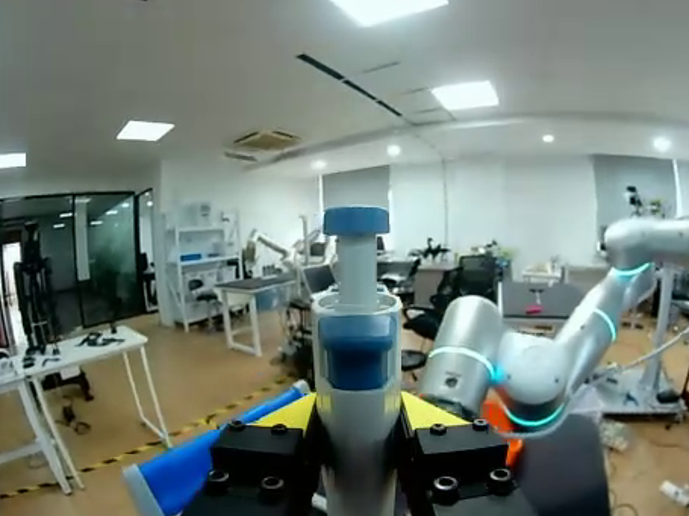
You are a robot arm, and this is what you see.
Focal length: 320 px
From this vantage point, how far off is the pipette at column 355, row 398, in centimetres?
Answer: Roughly 8.3 cm.
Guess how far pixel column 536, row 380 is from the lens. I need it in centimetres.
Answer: Roughly 33.7 cm.
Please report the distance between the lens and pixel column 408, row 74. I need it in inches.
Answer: Roughly 98.3 in.
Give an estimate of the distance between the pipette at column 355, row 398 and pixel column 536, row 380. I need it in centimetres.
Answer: Roughly 37.1 cm.
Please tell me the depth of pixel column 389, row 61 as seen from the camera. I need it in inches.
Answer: Roughly 88.8 in.
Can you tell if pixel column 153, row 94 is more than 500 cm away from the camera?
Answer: No.
